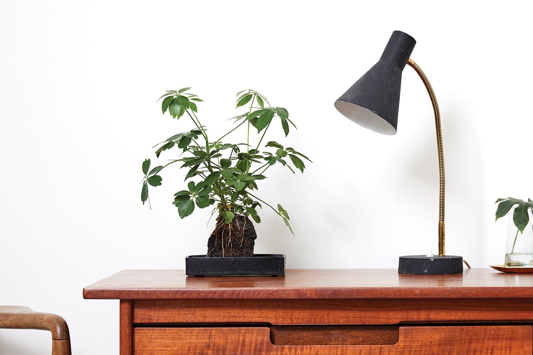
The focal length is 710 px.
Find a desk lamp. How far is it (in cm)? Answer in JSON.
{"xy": [384, 120], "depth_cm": 128.9}
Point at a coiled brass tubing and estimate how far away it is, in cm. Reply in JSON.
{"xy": [439, 152], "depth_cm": 131.2}
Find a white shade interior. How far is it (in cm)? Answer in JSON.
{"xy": [365, 117], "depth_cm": 129.9}
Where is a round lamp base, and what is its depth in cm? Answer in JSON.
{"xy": [430, 265], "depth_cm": 122.6}
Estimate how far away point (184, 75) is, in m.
1.48
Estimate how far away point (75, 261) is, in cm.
147.1
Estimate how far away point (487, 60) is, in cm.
147.1
